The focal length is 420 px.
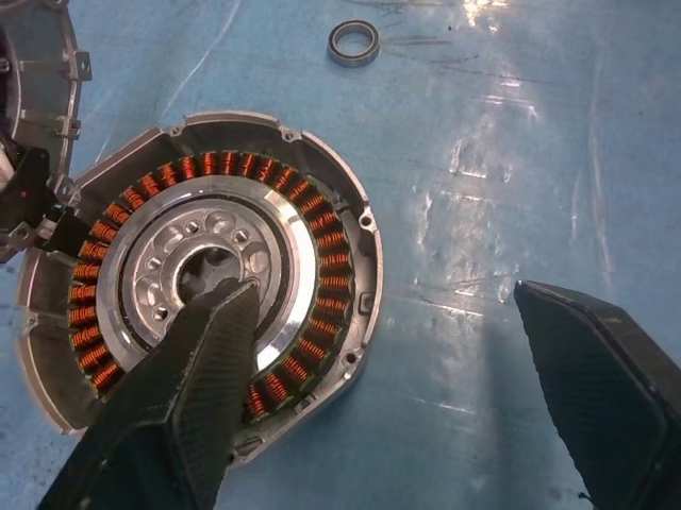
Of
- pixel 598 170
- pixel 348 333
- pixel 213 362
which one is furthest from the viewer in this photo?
pixel 598 170

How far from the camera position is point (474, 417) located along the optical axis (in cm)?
11.6

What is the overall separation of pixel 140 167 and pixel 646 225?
15.5 centimetres

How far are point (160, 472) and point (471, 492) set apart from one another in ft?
0.280

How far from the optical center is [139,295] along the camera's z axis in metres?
0.110

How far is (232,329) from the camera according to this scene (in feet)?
0.272

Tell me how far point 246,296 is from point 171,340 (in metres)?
0.024

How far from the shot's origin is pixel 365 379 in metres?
0.122

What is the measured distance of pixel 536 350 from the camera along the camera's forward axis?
91 mm

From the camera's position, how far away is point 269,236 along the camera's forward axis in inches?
4.39

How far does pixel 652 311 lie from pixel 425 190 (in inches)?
2.98

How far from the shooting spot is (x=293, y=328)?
10.4cm

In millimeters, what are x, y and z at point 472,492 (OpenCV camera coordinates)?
(35, 62, 110)

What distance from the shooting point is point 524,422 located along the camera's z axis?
114 mm

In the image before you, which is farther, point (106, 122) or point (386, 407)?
point (106, 122)

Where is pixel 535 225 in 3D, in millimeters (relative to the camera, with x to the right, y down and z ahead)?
(62, -11, 132)

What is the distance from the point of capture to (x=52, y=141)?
105 mm

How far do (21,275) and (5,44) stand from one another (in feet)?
0.188

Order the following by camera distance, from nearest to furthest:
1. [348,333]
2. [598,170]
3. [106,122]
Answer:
[348,333], [598,170], [106,122]

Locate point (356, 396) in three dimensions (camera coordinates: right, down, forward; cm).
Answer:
(0.5, 4.0, 12.1)

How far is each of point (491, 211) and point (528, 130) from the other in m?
0.034

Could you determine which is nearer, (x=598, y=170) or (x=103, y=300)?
(x=103, y=300)

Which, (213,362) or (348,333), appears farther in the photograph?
(348,333)
